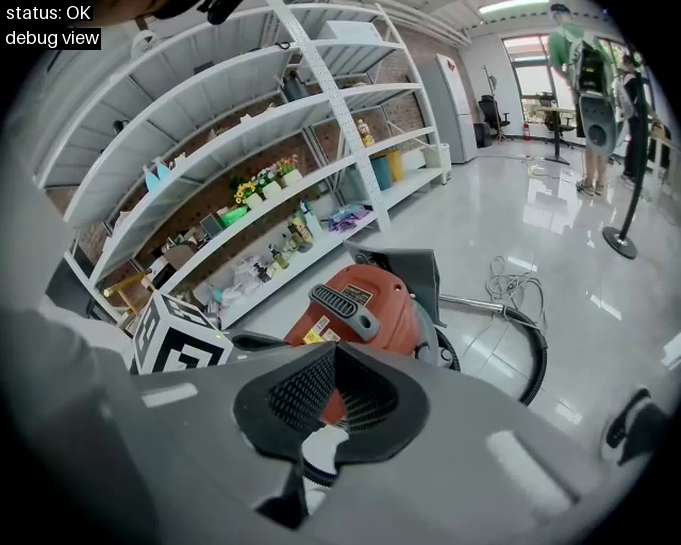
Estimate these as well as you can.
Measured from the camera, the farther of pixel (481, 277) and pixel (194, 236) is pixel (194, 236).
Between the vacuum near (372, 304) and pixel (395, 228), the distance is 1053 millimetres.
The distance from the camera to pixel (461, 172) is 1457 millimetres.
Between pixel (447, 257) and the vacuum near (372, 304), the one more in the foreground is the vacuum near (372, 304).
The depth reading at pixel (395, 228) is 1152 millimetres.
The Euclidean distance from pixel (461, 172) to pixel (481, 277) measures 1665 millimetres.
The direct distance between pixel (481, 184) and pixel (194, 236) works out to 2340 millimetres.
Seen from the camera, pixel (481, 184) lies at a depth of 1124 millimetres.
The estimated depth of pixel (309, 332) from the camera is 261 millimetres.
